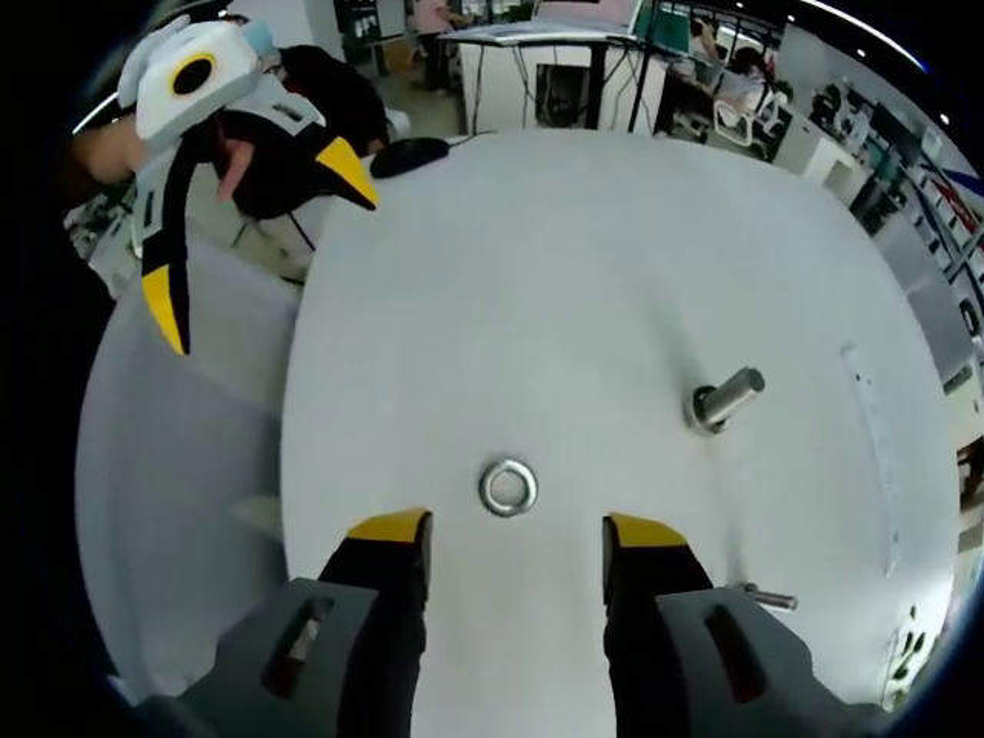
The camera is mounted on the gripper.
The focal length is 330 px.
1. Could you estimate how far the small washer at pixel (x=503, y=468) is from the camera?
About 19 centimetres.
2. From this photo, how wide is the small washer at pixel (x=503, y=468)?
About 3 centimetres.
